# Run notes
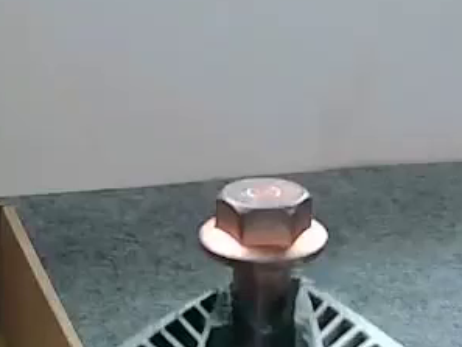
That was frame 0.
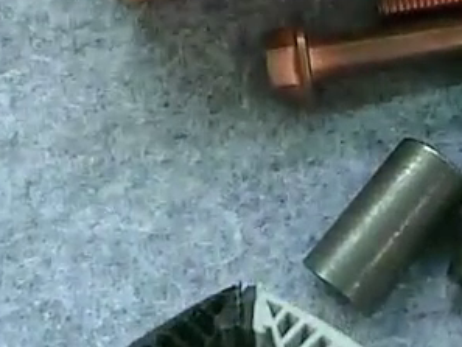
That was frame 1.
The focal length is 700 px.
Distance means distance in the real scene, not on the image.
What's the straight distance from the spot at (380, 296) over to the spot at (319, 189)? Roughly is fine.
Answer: Approximately 0.03 metres.
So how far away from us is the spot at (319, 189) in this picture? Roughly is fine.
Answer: Approximately 0.15 metres.
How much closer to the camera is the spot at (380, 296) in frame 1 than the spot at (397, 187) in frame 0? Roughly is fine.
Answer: 0.46 metres.
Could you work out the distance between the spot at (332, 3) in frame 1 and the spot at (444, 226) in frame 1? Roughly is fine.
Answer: Approximately 0.06 metres.
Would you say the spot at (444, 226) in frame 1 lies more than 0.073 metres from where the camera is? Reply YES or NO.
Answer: YES.
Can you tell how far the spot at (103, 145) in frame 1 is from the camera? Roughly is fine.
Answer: Approximately 0.17 metres.
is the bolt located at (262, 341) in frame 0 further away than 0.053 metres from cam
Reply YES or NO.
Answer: YES.
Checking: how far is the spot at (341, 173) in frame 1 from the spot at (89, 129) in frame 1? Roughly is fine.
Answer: Approximately 0.06 metres.
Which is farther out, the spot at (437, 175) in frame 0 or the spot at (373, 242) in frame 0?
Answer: The spot at (437, 175) in frame 0.
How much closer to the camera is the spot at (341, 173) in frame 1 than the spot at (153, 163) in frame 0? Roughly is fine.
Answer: 0.35 metres.
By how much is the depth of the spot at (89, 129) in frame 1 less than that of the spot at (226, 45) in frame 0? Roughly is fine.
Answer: 0.31 metres.
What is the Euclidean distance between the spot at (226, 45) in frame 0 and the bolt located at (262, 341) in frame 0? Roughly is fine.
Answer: Approximately 0.38 metres.
